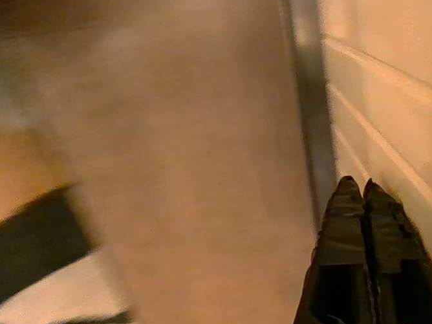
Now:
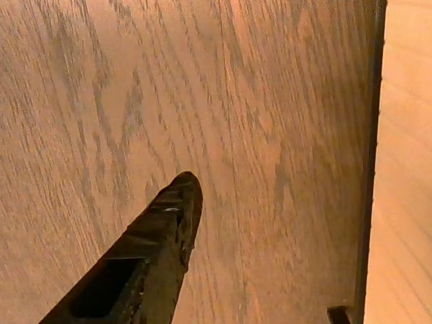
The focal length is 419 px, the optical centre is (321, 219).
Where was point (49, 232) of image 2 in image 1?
[233, 188]
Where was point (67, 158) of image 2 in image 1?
[248, 131]
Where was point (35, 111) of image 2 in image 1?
[229, 98]
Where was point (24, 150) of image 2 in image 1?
[220, 127]
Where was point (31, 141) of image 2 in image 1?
[225, 121]
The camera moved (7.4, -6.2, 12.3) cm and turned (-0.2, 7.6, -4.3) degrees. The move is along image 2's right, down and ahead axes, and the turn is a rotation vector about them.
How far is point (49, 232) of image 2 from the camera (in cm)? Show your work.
Same point in image 1: (233, 188)
Lens distortion: small
With the camera's turn undone = (233, 188) rotated by (0.2, -7.6, 4.3) degrees = (176, 176)
Shift in x = 176 − 49 = 127 px
Pixels from centre = 176 − 321 = -145 px
Depth = (focal length × move right − pixels from centre × move ahead) / shift = (419 × 7.4 − (-145) × 12.3) / 127 = (3100.6 − (-1783.5)) / 127 = 4884.1 / 127 = 38.5 cm
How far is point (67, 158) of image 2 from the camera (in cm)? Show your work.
Same point in image 1: (248, 131)
Lens distortion: small
With the camera's turn undone = (248, 131) rotated by (0.2, -7.6, 4.3) degrees = (196, 119)
Shift in x = 196 − 67 = 129 px
Pixels from centre = 196 − 321 = -125 px
Depth = (focal length × move right − pixels from centre × move ahead) / shift = (419 × 7.4 − (-125) × 12.3) / 129 = (3100.6 − (-1537.5)) / 129 = 4638.1 / 129 = 36.0 cm
